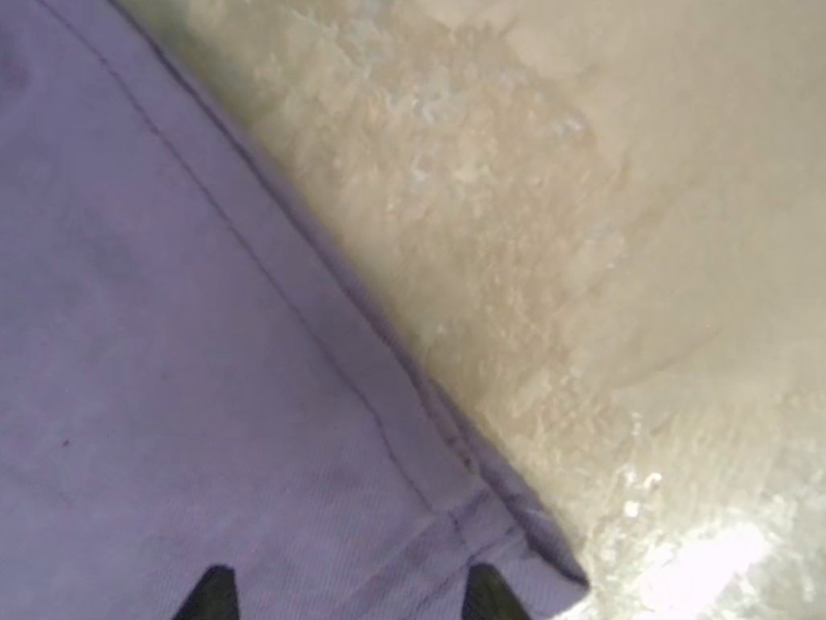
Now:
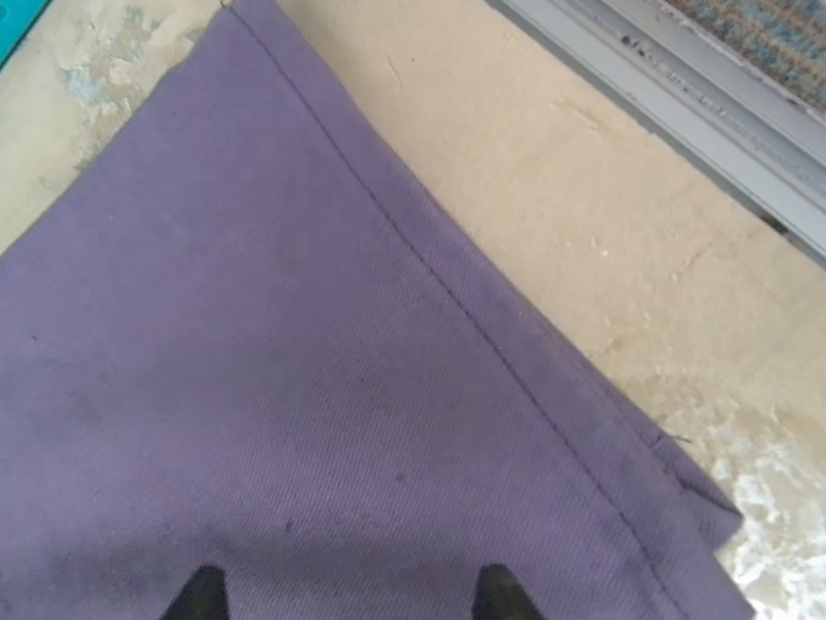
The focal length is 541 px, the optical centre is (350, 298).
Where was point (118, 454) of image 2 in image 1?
[230, 439]
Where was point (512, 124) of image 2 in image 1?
[813, 12]
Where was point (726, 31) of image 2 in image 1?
out of view
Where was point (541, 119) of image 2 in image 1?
out of view
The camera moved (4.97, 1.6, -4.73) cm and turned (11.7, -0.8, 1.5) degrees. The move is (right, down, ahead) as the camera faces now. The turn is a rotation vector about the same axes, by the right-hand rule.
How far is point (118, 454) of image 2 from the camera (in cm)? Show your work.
Match in image 1: (230, 439)
Lens distortion: small, but non-square pixels can throw off triangulation
Depth by eye ≈ 18.4 cm
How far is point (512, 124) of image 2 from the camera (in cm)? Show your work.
Match in image 1: (813, 12)
Lens distortion: small, but non-square pixels can throw off triangulation
Depth by eye ≈ 17.3 cm
